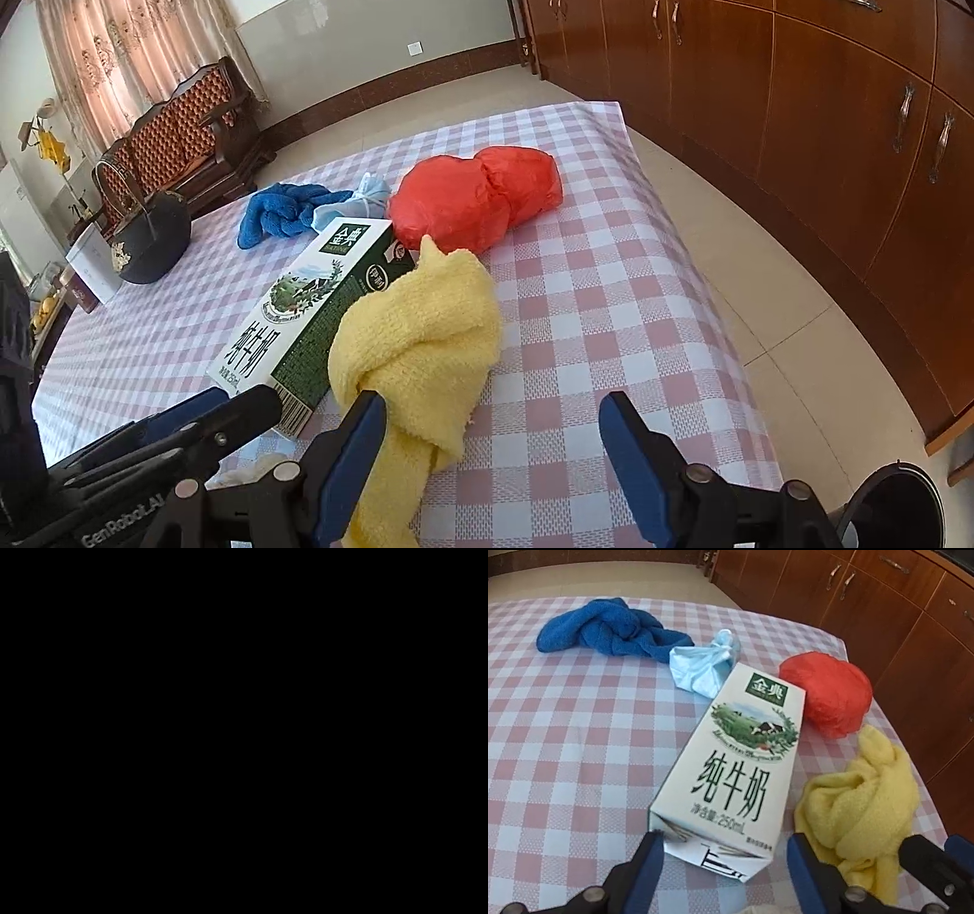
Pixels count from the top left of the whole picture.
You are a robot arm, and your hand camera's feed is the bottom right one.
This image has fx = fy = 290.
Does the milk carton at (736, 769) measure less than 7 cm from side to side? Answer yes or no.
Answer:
Yes
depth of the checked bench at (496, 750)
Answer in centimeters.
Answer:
14.1 cm
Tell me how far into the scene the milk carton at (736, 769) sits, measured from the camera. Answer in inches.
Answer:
5.1 in
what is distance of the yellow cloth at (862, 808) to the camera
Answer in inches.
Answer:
4.8 in
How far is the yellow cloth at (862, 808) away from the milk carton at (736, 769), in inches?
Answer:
2.5 in
